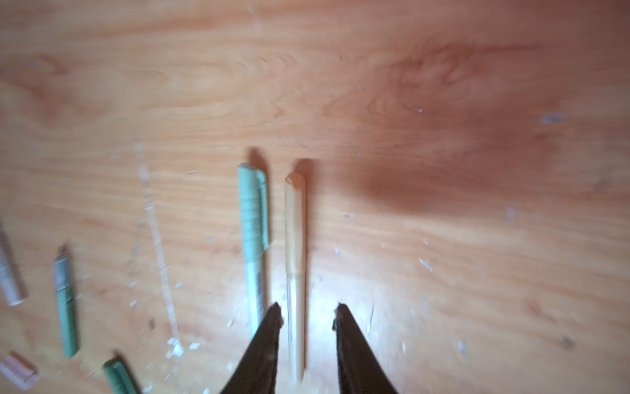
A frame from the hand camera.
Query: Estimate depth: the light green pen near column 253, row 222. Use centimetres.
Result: 14.1 centimetres.
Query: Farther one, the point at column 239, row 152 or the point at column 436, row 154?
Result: The point at column 239, row 152 is the farther one.
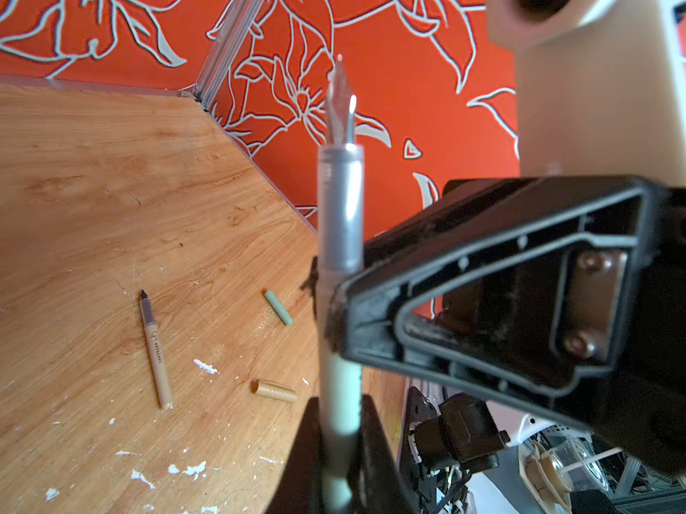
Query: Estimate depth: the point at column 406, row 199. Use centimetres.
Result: 65.2 centimetres.
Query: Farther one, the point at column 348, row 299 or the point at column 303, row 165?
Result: The point at column 303, row 165 is the farther one.
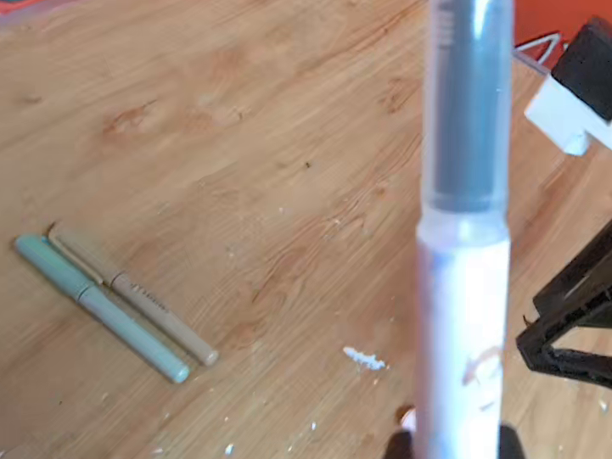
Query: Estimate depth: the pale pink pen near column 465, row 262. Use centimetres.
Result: 6.8 centimetres.
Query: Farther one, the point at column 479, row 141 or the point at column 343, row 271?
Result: The point at column 343, row 271 is the farther one.
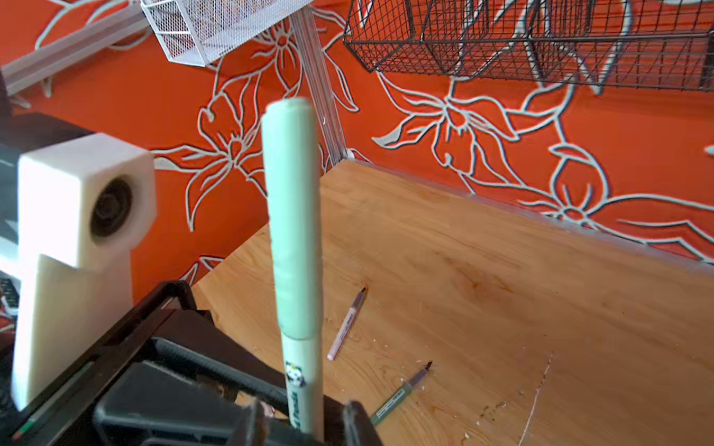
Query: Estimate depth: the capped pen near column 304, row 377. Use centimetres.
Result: 10.1 centimetres.
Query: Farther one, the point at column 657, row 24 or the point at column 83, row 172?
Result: The point at column 657, row 24 is the farther one.
